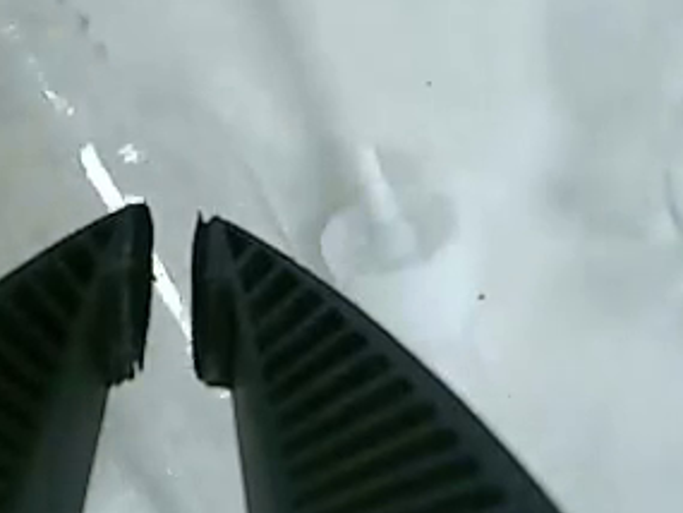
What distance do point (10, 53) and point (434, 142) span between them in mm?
73

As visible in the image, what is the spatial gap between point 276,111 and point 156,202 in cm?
2.8

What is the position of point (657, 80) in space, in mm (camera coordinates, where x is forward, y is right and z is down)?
(183, 51, -29)

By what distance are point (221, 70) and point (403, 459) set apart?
0.094 metres

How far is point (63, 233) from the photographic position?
192mm

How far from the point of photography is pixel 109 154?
18.4 cm

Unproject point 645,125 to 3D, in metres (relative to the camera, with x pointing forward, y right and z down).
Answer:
(0.188, 0.050, -0.022)

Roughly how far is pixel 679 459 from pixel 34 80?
0.482 feet

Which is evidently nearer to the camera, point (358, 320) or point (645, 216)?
point (358, 320)

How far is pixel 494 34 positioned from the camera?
0.176 m

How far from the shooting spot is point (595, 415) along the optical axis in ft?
0.740

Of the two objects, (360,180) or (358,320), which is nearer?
(358,320)

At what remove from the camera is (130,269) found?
126 millimetres

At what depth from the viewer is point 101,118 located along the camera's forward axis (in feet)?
0.589

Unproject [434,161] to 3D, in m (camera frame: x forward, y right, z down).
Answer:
(0.189, 0.016, -0.016)

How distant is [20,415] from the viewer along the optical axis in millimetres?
99

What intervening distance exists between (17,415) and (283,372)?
1.03 inches

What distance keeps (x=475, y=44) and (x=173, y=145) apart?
53mm

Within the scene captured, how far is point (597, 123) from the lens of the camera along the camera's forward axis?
0.187 meters

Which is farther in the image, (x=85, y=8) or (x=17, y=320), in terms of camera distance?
(x=85, y=8)

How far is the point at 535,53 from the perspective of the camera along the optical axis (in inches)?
7.04
